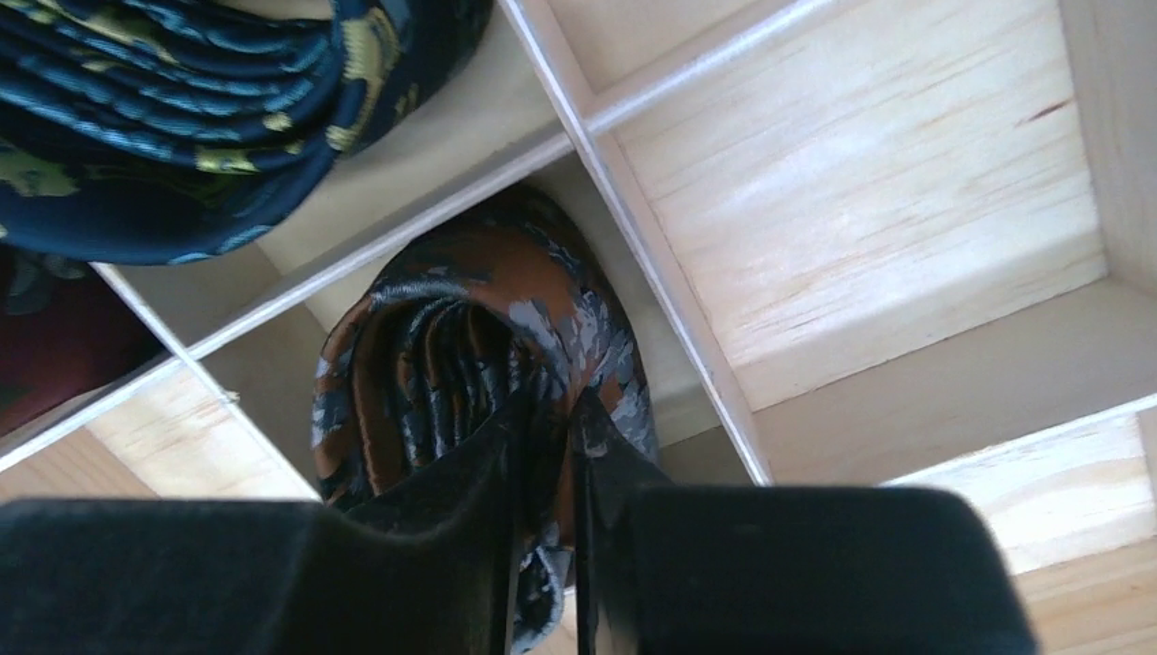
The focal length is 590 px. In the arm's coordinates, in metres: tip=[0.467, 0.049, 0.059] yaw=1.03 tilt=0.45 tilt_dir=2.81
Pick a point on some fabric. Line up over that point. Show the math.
Fabric: pixel (186, 108)
Spot straight below the gripper: (564, 338)
Error right in the picture ≈ -0.065 m
Error up in the picture ≈ 0.071 m
Picture right, in the arm's axes = (cos(yaw), sin(yaw)) = (cos(1.03), sin(1.03)) = (0.515, 0.857)
Picture up, in the arm's axes = (-sin(yaw), cos(yaw)) = (-0.857, 0.515)
Move = error right * picture right + error up * picture up = -0.065 * (0.515, 0.857) + 0.071 * (-0.857, 0.515) = (-0.094, -0.019) m
Target = tip + move = (0.467, 0.049) + (-0.094, -0.019) = (0.373, 0.030) m
Length of the move = sqrt((-0.094)^2 + (-0.019)^2) = 0.096 m
Lined up before the move (within 0.02 m)? 0.096 >= 0.02, so no
